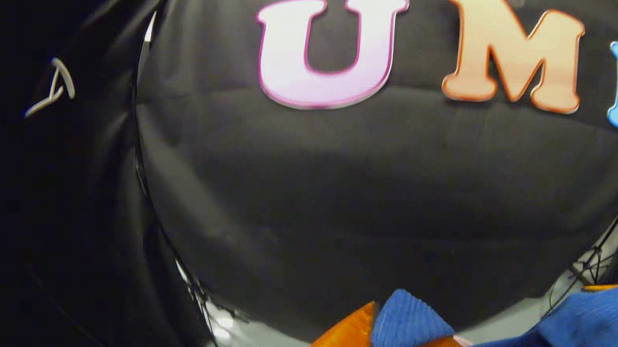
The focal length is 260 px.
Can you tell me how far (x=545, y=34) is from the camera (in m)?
0.257

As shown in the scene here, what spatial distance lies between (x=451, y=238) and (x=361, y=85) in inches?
16.57

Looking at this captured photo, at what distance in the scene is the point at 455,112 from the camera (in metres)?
0.410

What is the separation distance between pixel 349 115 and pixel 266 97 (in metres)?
0.180

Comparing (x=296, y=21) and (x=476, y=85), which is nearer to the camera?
(x=476, y=85)

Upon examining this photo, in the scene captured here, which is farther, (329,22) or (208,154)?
(208,154)

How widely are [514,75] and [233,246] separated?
0.787m

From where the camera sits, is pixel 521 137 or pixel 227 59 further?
pixel 227 59

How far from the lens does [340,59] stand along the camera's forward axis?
450 millimetres

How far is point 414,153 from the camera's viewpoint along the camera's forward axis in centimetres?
46.2

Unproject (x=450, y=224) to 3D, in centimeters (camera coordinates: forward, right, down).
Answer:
(47.1, 30.5, 12.6)

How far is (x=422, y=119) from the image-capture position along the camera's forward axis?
43.7 cm

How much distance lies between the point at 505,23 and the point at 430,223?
20.32 inches

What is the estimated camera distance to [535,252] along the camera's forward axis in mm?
383

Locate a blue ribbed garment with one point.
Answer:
(408, 321)

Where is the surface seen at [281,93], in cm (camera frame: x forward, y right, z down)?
(48.8, -6.3, -18.1)

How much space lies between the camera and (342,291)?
2.094 feet

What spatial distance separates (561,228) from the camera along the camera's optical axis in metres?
0.330
